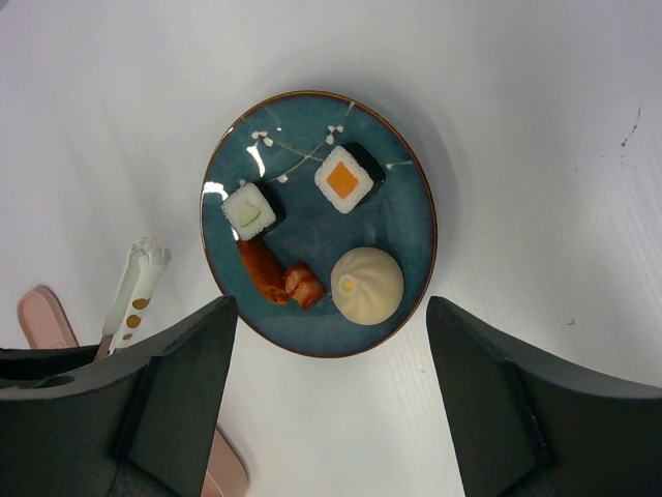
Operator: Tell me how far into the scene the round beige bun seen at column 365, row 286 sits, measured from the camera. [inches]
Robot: 11.4
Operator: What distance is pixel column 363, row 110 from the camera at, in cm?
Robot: 28.4
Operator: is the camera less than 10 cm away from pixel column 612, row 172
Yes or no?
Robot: No.
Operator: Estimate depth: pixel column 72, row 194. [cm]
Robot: 48.9
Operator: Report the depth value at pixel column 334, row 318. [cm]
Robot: 34.3
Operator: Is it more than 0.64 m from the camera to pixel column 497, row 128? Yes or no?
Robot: No.
